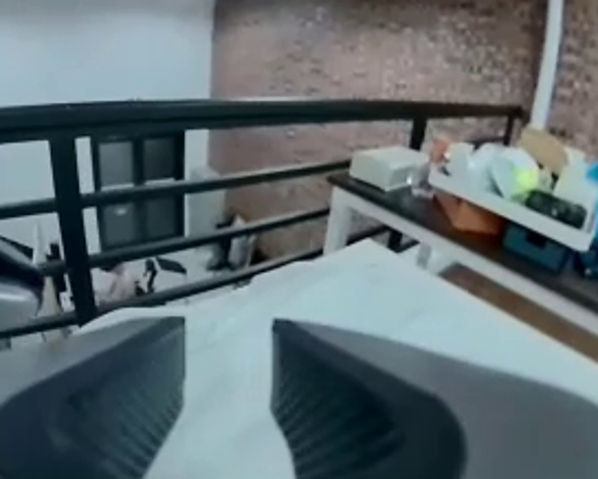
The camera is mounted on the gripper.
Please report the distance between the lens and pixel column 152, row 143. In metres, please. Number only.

5.95

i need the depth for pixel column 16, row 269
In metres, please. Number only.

0.19

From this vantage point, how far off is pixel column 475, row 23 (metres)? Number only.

2.31

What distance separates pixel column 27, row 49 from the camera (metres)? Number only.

3.37

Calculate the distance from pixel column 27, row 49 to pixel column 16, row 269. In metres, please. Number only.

5.74

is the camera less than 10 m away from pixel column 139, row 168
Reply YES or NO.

YES.

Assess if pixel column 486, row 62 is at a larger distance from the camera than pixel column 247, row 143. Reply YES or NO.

NO.

